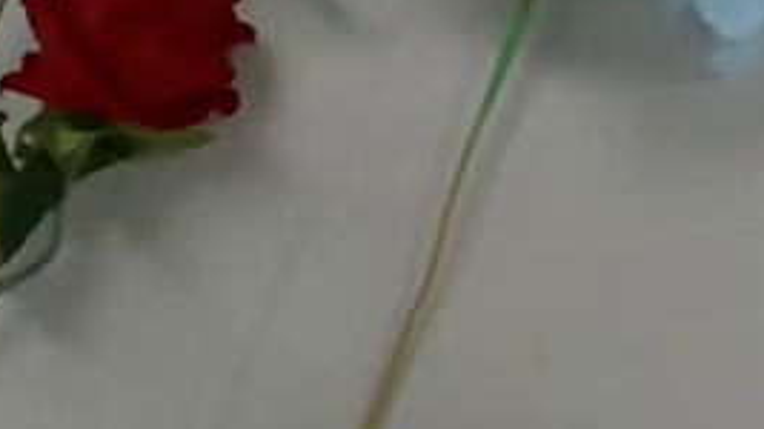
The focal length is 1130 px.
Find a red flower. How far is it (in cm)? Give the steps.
Location: (121, 32)
Endpoints: (23, 7), (231, 59)
Size in the image = √((231 − 23)² + (59 − 7)²) = 214 px
True size ≈ 7.5 cm
Depth = focal length × true size ÷ size in the image = 1130 × 7.5 ÷ 214 = 39.6 cm
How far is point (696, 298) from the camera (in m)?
0.357
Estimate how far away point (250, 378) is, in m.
0.398
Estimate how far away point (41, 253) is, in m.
0.433
